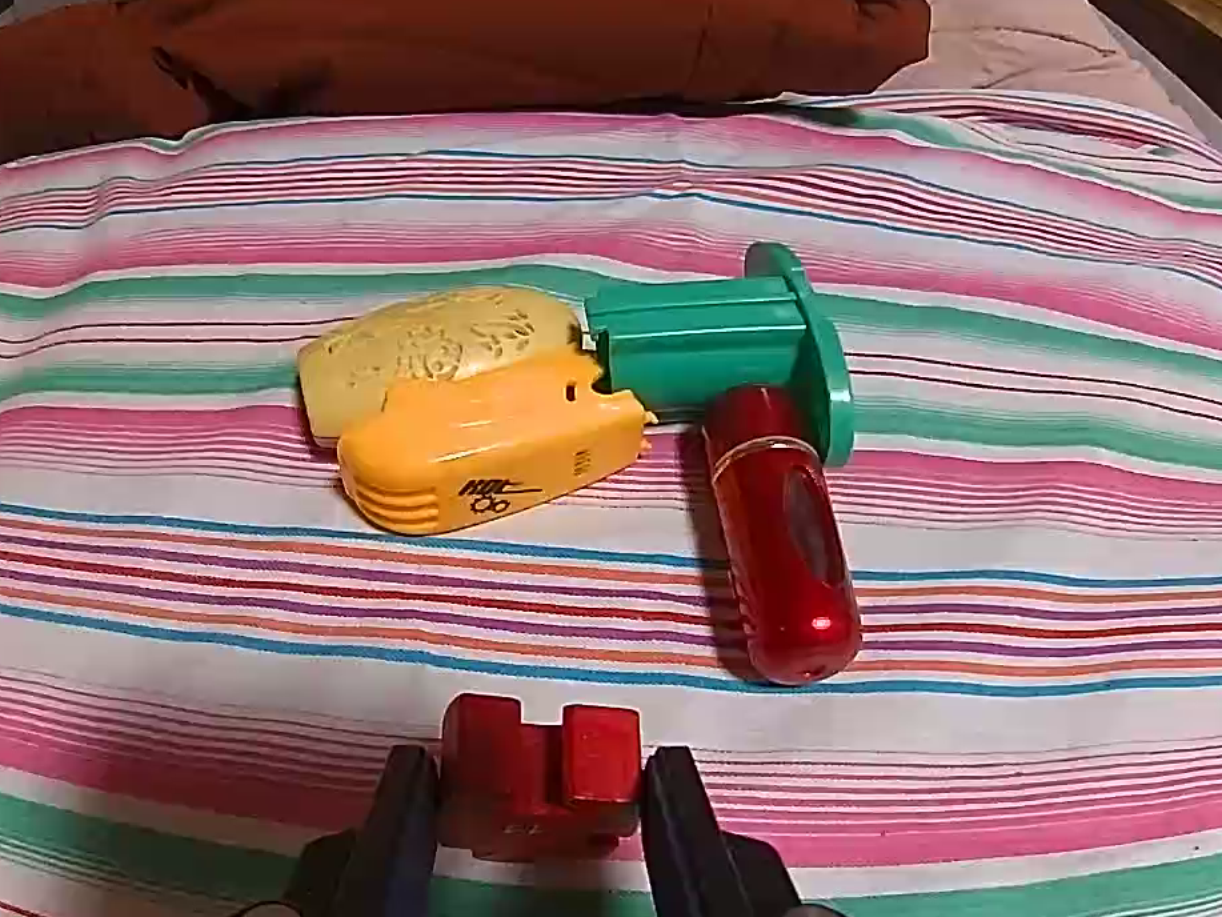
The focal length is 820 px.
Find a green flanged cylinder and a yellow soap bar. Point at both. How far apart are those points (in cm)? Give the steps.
Green flanged cylinder: pixel (677, 344), depth ≈ 18.9 cm
Yellow soap bar: pixel (456, 332), depth ≈ 19.8 cm
Difference in the image plane ≈ 5.4 cm
Depth difference = 19.8 - 18.9 = 0.9 cm
Total distance = √(difference in the image plane² + depth difference²) = √(5.4² + 0.9²) = 5.5 cm
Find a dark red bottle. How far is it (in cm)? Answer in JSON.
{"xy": [796, 597], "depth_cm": 16.0}
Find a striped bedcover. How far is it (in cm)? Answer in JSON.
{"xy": [1189, 712], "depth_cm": 15.7}
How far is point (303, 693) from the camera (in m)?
0.17
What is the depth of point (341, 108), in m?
0.32
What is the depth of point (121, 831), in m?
0.15
